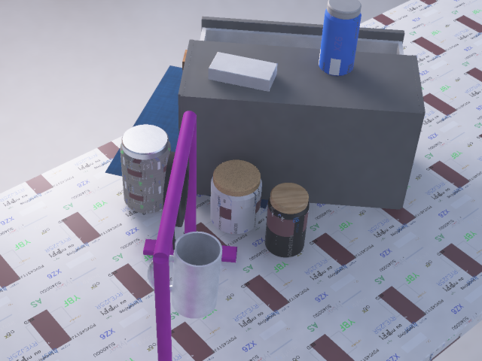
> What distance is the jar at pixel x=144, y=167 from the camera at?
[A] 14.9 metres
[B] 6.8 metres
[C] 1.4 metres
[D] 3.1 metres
[C]
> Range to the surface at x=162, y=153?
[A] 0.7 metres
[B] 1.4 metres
[B]
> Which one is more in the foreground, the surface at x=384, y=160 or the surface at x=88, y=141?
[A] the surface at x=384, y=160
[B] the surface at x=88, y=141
[A]
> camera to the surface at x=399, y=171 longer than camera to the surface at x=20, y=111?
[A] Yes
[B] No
[B]
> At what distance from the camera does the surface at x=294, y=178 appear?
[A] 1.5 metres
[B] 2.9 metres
[A]
